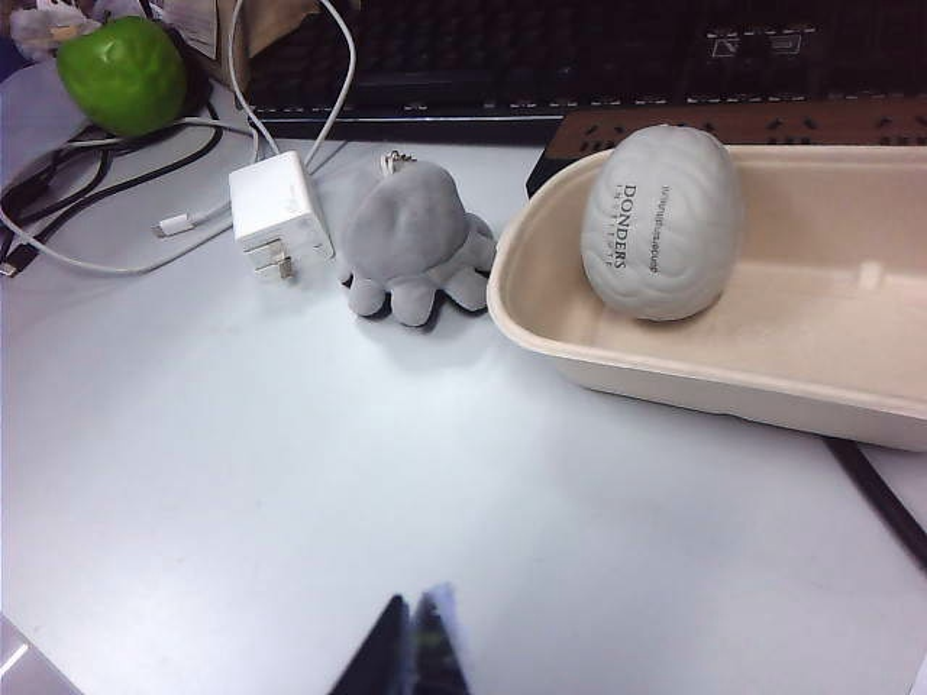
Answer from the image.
grip width for the charger: 45 mm
the charger depth estimate: 340 mm
